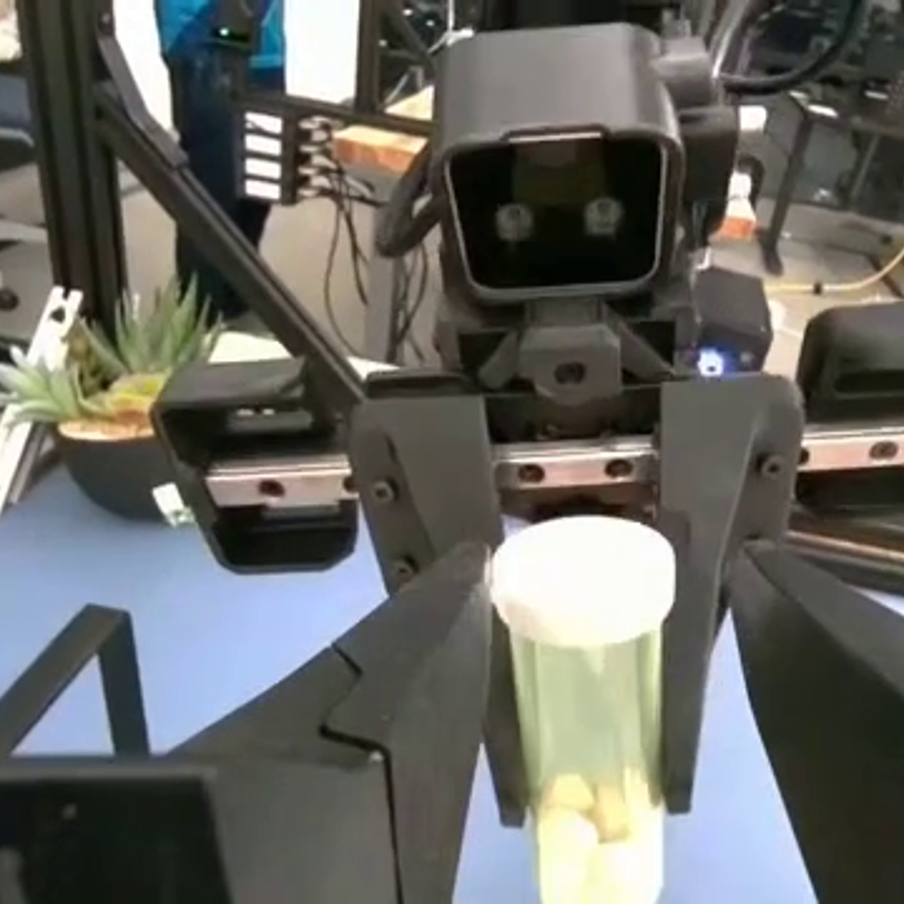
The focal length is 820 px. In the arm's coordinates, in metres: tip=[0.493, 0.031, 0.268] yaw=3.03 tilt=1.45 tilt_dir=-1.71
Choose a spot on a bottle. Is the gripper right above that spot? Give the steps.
Bottle: at (581, 679)
Where the gripper would land: (631, 595)
Gap right in the image ≈ -0.005 m
Gap up in the image ≈ -0.006 m
Image right, in the arm's axes = (cos(yaw), sin(yaw)) = (cos(3.03), sin(3.03)) = (-0.994, 0.111)
Image up, in the arm's axes = (-sin(yaw), cos(yaw)) = (-0.111, -0.994)
Move = gap right × image right + gap up × image up = -0.005 × (-0.994, 0.111) + (-0.006) × (-0.111, -0.994) = (0.006, 0.005) m
Goal = tip + move = (0.493, 0.031) + (0.006, 0.005) = (0.499, 0.036) m
Length of the move = √(0.006² + 0.005²) = 0.008 m
Lined up (within 0.02 m)? 0.008 < 0.02, so yes
